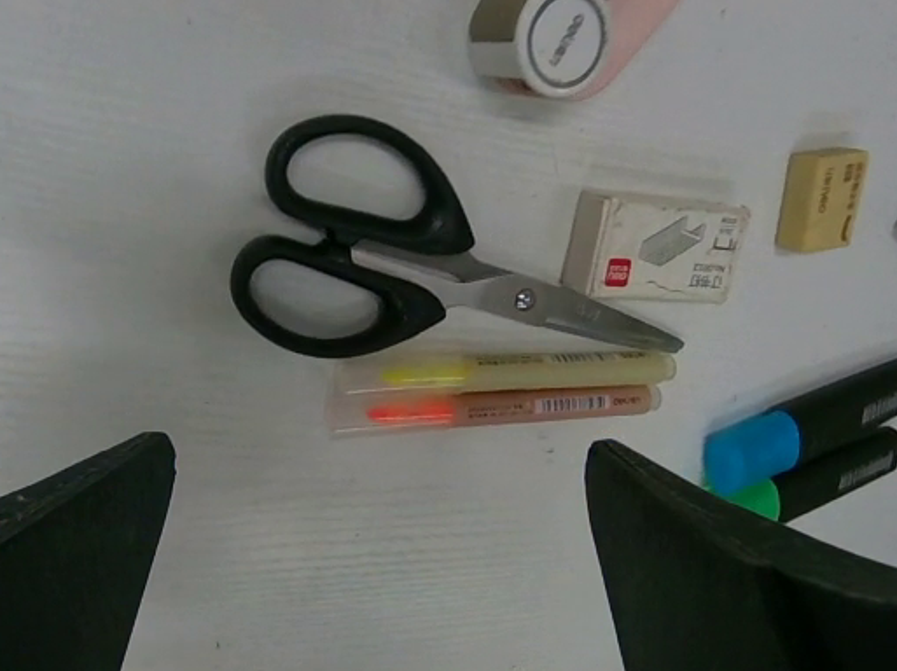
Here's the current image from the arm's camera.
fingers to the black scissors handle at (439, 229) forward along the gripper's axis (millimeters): 67
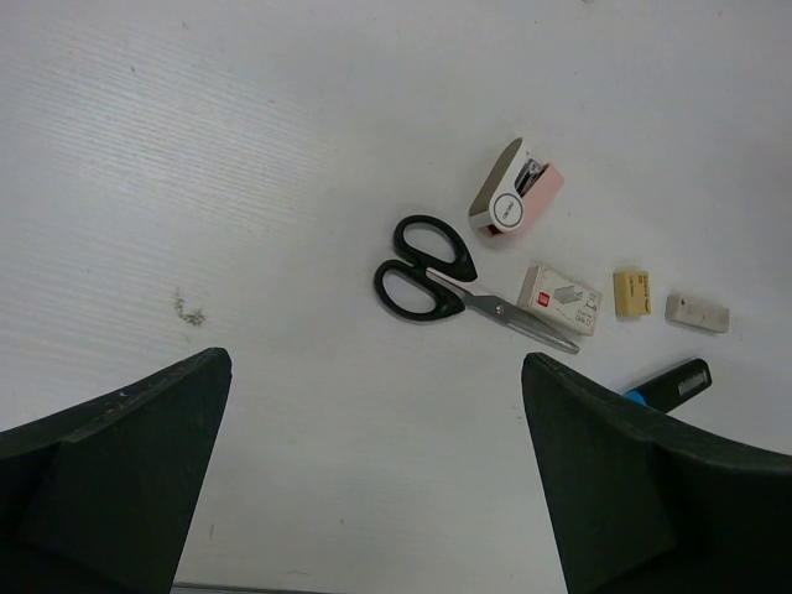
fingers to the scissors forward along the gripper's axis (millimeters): 123
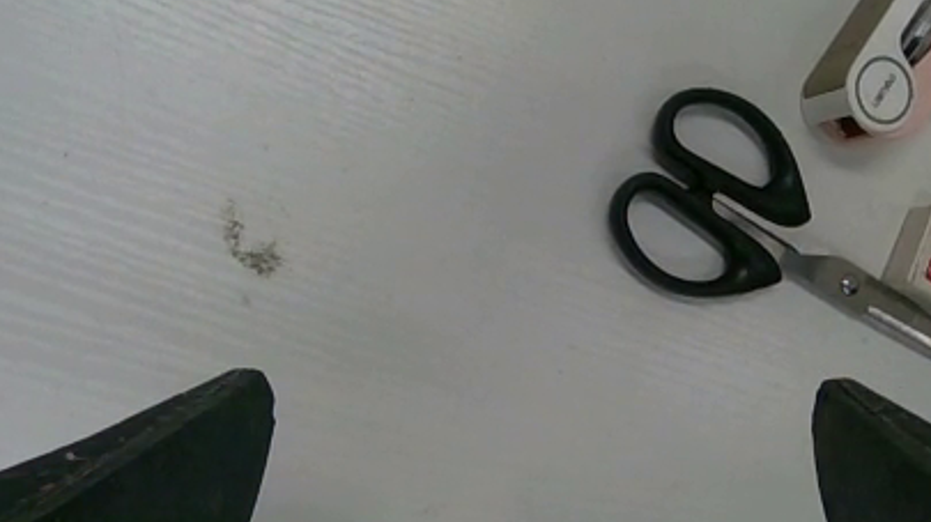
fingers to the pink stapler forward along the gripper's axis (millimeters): 159
